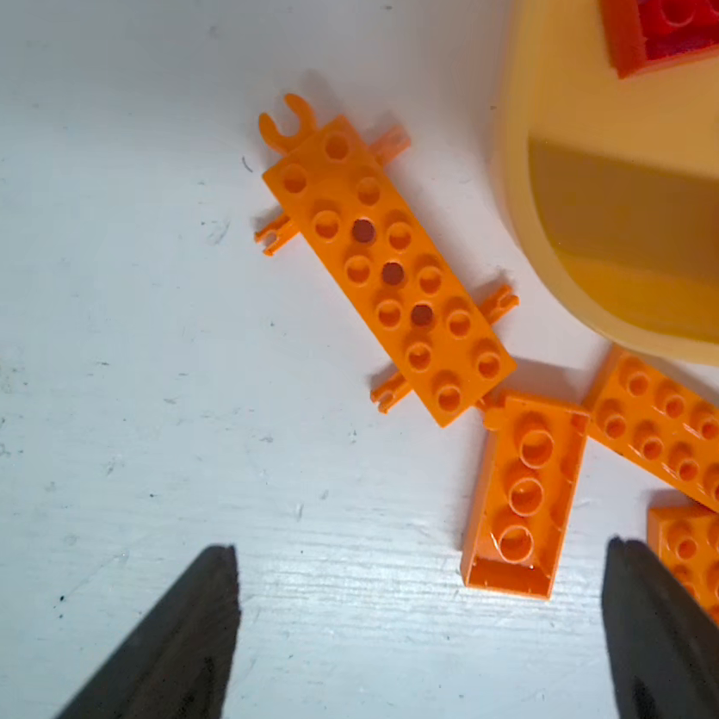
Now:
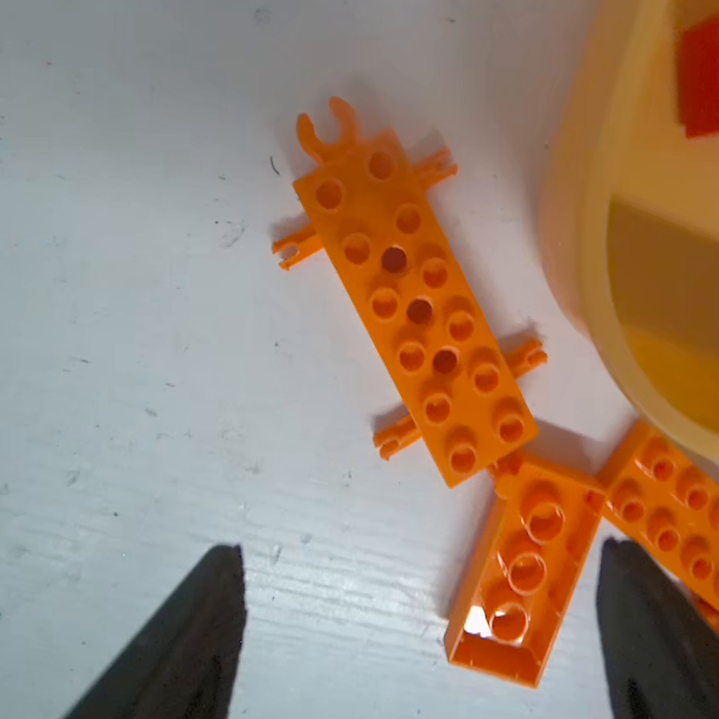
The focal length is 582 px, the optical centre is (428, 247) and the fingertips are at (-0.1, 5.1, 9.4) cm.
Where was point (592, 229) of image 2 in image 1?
[515, 172]
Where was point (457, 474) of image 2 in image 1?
[446, 413]
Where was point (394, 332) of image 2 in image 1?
[371, 295]
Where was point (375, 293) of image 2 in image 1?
[349, 261]
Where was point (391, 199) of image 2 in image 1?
[351, 176]
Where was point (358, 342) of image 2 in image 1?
[342, 310]
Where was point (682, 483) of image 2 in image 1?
[659, 395]
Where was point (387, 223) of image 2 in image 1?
[351, 198]
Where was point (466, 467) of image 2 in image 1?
[452, 406]
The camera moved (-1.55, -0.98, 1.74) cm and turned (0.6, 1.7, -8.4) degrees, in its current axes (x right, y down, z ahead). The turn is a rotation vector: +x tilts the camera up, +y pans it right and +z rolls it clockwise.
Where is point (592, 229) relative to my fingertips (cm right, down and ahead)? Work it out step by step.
Same point in image 1: (515, 172)
Lens distortion: small
Corrected for the turn = (515, 172) rotated by (-0.6, -1.7, 8.4) degrees = (507, 191)
Shift in x = 507 - 592 = -85 px
Pixels from centre = 507 - 428 = 79 px
Depth = (focal length * move right - pixels from centre * move ahead) / shift = (582 * (-1.55) - 79 * 1.74) / (-85) = (-902.1 - 137.46) / (-85) = -1039.56 / (-85) = 12.2 cm
Right of the camera = (x - centre x) * depth / focal length = (592 - 428) * 12.2 / 582 = 3.4 cm
Down from the camera = (y - centre y) * depth / focal length = (229 - 247) * 12.2 / 582 = -0.4 cm
From the fingertips = (right, down, depth) - fingertips = (3.4, -0.4, 12.2) - (-0.1, 5.1, 9.4) = (3.5, -5.5, 2.8) cm
Between the fingers? no
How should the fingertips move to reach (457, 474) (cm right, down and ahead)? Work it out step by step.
Same point in image 1: (446, 413)
Lens distortion: small
Corrected for the turn = (446, 413) rotated by (-0.6, -1.7, 8.4) degrees = (404, 419)
Shift in y = 419 - 474 = -55 px
Pixels from centre = 419 - 247 = 172 px
Depth = (focal length * move down - pixels from centre * move ahead) / shift = (582 * (-0.98) - 172 * 1.74) / (-55) = (-570.36 - 299.28) / (-55) = -869.64 / (-55) = 15.8 cm
Right of the camera: about 0.8 cm
Down from the camera: about 5.8 cm
From the fingertips = (right, down, depth) - fingertips = (0.8, 5.8, 15.8) - (-0.1, 5.1, 9.4) = (0.9, 0.7, 6.4) cm
Between the fingers? no
